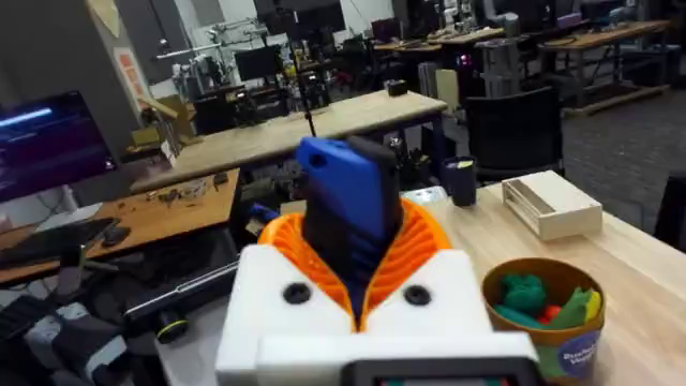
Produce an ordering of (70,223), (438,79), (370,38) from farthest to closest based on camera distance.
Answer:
1. (370,38)
2. (438,79)
3. (70,223)

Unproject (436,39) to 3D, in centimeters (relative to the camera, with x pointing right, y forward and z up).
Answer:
(109.1, 480.1, 181.8)

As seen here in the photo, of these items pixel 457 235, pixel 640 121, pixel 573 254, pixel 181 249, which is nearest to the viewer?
pixel 573 254

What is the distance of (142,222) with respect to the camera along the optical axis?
1.683m

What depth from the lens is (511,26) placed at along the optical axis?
12.461ft

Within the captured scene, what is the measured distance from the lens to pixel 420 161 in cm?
271.7

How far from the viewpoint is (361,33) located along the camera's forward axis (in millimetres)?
5672

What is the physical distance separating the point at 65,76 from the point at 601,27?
5086 mm

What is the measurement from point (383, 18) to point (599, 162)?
382.5cm

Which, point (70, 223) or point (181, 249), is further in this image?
point (70, 223)

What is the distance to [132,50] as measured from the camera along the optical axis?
4.004 metres

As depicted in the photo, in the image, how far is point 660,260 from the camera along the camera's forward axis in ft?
2.069

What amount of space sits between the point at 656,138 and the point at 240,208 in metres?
3.128

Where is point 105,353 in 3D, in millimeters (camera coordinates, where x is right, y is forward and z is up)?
(-240, 387, -165)

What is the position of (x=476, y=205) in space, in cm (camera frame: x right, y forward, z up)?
(30.5, 93.0, -4.3)

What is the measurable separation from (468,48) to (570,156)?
1842 mm

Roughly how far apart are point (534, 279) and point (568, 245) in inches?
9.62

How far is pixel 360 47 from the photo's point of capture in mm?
5434

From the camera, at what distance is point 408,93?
3.032 m

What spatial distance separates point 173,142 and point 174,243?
1744 millimetres

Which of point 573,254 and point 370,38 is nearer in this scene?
point 573,254

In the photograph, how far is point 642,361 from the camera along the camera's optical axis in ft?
1.560

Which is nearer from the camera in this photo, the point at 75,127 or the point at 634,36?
the point at 75,127
